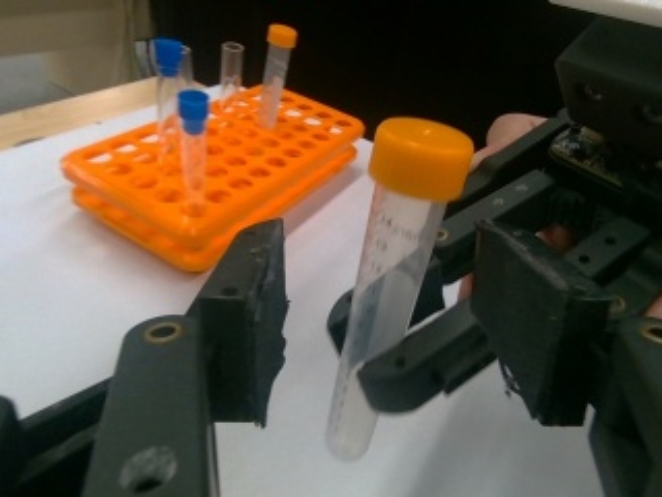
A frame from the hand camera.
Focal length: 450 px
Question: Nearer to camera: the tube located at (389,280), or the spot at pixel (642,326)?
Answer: spot at pixel (642,326)

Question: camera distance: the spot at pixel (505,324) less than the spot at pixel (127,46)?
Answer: yes

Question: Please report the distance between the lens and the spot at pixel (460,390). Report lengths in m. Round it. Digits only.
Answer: 0.27

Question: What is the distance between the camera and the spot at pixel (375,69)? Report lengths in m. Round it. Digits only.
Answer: 1.09

